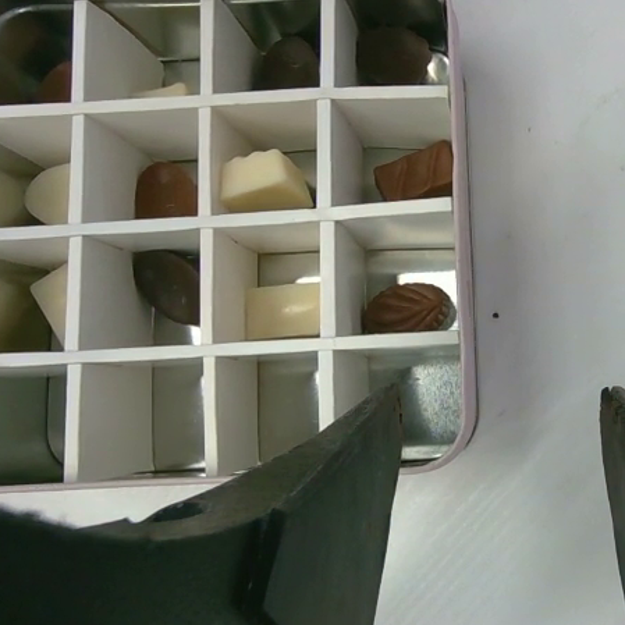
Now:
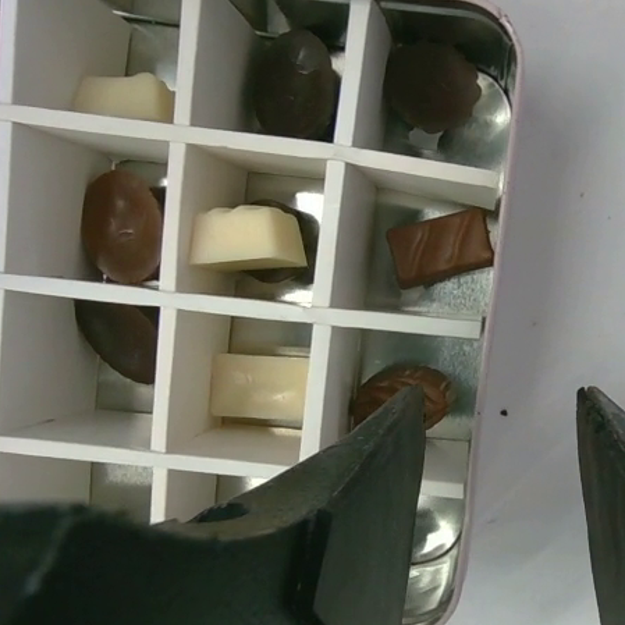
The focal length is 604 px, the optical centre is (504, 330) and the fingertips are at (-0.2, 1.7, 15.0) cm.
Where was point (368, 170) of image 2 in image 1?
[349, 108]
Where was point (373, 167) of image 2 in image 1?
[352, 100]
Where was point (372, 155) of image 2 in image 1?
[350, 90]
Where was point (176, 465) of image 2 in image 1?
[222, 352]
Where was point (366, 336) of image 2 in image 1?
[368, 255]
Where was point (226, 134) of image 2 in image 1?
[239, 95]
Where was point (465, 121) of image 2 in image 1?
[422, 79]
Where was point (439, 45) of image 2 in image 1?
[394, 27]
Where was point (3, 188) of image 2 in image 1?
[79, 163]
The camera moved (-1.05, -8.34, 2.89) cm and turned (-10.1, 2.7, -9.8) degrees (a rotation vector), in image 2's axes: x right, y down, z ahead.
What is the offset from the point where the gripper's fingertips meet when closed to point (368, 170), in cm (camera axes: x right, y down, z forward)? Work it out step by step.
In image 1: (349, 108)
Lens distortion: small
Corrected for the turn = (349, 108) rotated by (10.1, -2.7, 9.8) degrees = (357, -55)
Shift in y = -55 - 170 = -225 px
Pixels from centre = -55 - 330 = -385 px
Depth = (focal length * move down - pixels from centre * move ahead) / shift = (604 * (-8.34) - (-385) * 2.89) / (-225) = (-5037.36 - (-1112.65)) / (-225) = -3924.71 / (-225) = 17.4 cm
Right of the camera = (x - centre x) * depth / focal length = (368 - 504) * 17.4 / 604 = -3.9 cm
Down from the camera = (y - centre y) * depth / focal length = (170 - 330) * 17.4 / 604 = -4.6 cm
From the fingertips = (right, down, depth) - fingertips = (-3.9, -4.6, 17.4) - (-0.2, 1.7, 15.0) = (-3.7, -6.3, 2.4) cm
Is that point where the fingertips would close? no
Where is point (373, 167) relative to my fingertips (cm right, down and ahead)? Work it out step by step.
In image 1: (352, 100)
Lens distortion: small
Corrected for the turn = (352, 100) rotated by (10.1, -2.7, 9.8) degrees = (361, -64)
Shift in y = -64 - 167 = -231 px
Pixels from centre = -64 - 330 = -394 px
Depth = (focal length * move down - pixels from centre * move ahead) / shift = (604 * (-8.34) - (-394) * 2.89) / (-231) = (-5037.36 - (-1138.66)) / (-231) = -3898.7 / (-231) = 16.9 cm
Right of the camera = (x - centre x) * depth / focal length = (373 - 504) * 16.9 / 604 = -3.7 cm
Down from the camera = (y - centre y) * depth / focal length = (167 - 330) * 16.9 / 604 = -4.6 cm
From the fingertips = (right, down, depth) - fingertips = (-3.7, -4.6, 16.9) - (-0.2, 1.7, 15.0) = (-3.5, -6.3, 1.9) cm
Is that point where the fingertips would close? no
